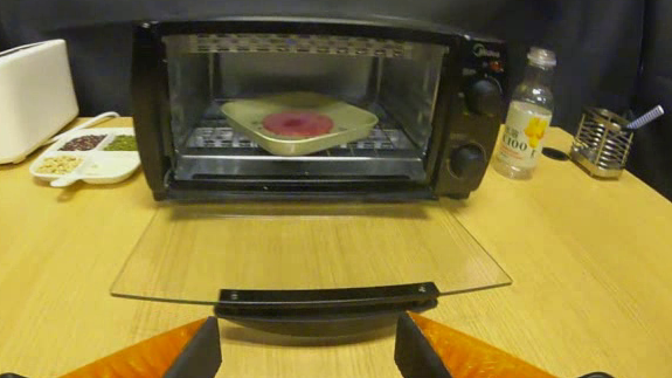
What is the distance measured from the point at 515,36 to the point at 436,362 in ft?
2.439

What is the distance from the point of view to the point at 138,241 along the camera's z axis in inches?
11.55

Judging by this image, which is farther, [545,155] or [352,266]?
[545,155]

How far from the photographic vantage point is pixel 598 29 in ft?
2.025

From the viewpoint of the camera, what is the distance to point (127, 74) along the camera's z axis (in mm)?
557

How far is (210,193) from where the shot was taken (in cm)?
33.1

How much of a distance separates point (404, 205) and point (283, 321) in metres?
0.217

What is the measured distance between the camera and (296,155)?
36.0 cm

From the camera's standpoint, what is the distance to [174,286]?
10.00 inches

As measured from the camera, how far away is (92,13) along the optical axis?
48.1 centimetres

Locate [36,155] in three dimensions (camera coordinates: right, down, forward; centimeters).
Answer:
(-41.4, -4.7, 39.6)

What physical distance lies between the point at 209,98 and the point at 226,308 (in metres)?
0.360

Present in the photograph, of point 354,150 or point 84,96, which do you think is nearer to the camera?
point 354,150

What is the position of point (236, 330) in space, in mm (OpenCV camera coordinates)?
(-64, 107, 225)

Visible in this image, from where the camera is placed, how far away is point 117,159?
39.2 cm

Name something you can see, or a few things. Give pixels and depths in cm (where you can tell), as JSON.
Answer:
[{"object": "white divided snack dish", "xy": [88, 156], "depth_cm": 38.5}, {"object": "black electric oven", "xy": [319, 108], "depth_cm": 42.5}, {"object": "yellow label", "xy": [527, 119], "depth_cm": 39.9}, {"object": "round light-wood table", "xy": [600, 289], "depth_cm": 26.6}, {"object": "black door handle", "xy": [327, 299], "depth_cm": 21.0}, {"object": "small wire utensil holder", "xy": [604, 142]}]

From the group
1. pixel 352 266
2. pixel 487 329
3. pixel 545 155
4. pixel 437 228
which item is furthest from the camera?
pixel 545 155

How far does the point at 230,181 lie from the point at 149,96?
0.116m
